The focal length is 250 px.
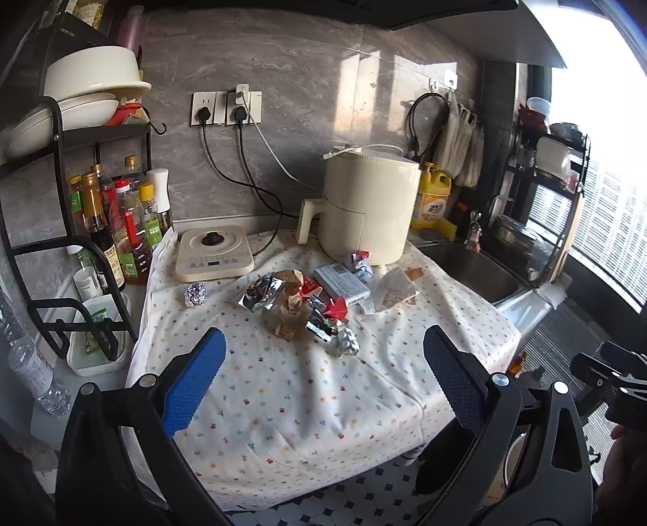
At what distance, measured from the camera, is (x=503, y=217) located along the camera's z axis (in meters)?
0.768

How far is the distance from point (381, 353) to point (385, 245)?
10.81 inches

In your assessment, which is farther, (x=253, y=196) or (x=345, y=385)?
(x=253, y=196)

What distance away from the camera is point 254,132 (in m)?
0.563

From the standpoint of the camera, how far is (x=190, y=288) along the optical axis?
1.285ft

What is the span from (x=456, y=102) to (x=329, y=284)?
0.810 m

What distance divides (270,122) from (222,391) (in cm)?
60.2

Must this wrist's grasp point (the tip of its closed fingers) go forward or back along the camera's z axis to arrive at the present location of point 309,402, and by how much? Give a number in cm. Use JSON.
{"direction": "forward", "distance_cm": 14.5}

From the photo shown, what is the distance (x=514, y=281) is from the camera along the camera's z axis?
2.047 feet

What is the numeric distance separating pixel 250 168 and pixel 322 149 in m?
0.207

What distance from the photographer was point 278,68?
0.491m

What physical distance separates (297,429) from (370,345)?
181 millimetres

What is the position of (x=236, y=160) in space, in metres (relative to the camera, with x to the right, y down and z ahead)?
(-0.226, -0.258, 0.583)

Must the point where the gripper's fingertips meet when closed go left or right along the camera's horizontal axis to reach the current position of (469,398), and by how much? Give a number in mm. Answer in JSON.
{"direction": "right", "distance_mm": 52}

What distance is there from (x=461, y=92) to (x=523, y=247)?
0.624 meters

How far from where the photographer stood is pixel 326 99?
0.581 meters

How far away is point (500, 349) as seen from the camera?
37.0 cm

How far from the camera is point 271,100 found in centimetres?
53.4

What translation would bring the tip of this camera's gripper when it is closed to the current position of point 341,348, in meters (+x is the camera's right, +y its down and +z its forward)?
(0.027, 0.097, 0.222)

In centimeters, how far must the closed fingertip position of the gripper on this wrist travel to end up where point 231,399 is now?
23.0

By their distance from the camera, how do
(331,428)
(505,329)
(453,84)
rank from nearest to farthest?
(331,428)
(505,329)
(453,84)

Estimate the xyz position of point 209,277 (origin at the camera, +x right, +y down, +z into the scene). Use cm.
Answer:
(-22.5, 3.6, 45.8)

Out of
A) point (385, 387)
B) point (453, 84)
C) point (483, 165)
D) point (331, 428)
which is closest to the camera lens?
point (331, 428)

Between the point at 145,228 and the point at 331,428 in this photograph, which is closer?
the point at 331,428

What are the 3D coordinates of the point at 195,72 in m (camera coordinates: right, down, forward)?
(-0.310, -0.454, 0.416)

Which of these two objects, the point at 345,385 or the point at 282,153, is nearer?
the point at 345,385

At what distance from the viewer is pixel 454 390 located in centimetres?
7.7
